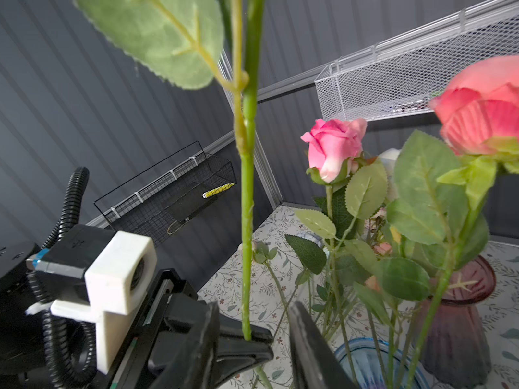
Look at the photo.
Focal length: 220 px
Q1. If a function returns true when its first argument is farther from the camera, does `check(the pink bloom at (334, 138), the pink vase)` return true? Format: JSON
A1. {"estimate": "no"}

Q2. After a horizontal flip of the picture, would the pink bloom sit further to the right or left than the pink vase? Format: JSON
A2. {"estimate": "right"}

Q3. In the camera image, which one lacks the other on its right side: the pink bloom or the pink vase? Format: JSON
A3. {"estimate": "the pink vase"}

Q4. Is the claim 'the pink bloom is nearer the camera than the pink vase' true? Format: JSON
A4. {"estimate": "yes"}

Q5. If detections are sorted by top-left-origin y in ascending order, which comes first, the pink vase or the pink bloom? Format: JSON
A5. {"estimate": "the pink bloom"}

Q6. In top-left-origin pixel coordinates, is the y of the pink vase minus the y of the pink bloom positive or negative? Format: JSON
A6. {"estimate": "positive"}

